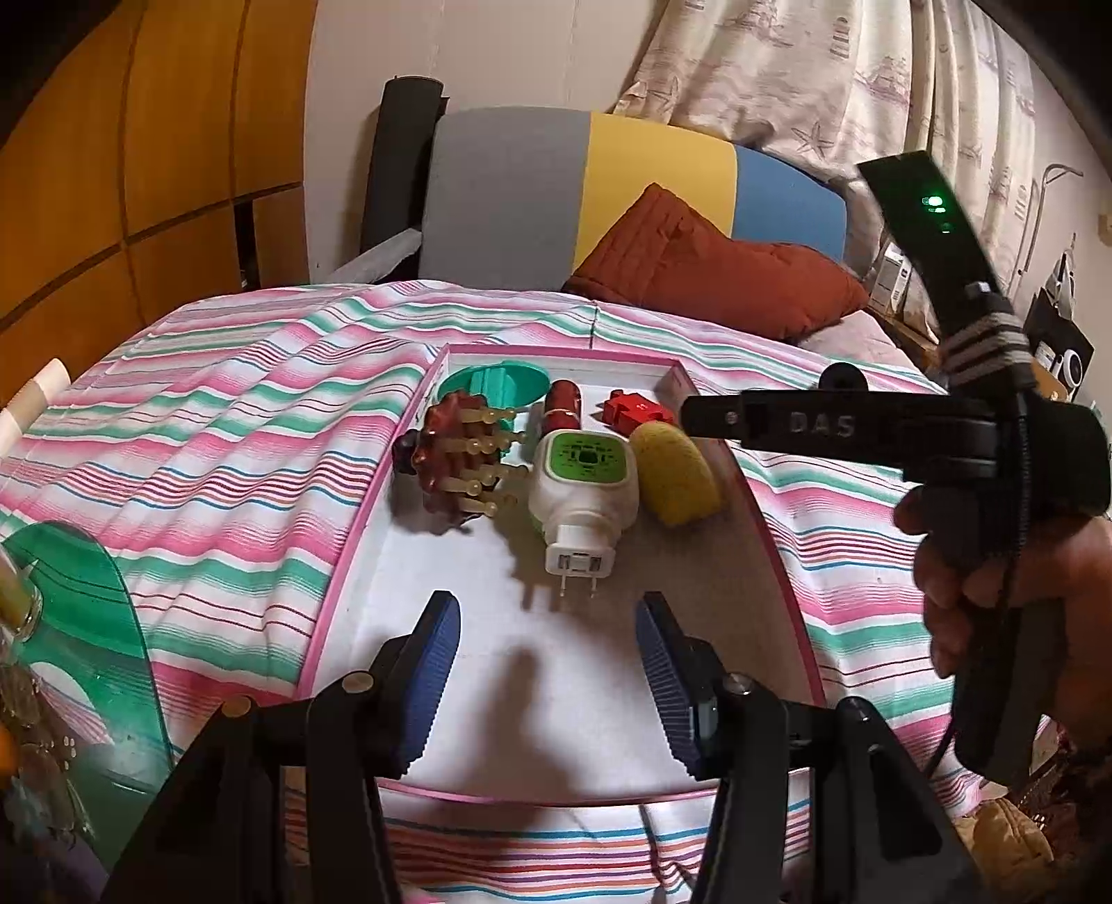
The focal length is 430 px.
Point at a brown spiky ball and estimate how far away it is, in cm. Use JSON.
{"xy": [459, 466], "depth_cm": 18.5}
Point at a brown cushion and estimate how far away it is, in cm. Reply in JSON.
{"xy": [716, 279], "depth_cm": 55.3}
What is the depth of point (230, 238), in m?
0.719
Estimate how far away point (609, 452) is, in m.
0.200
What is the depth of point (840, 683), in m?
0.161
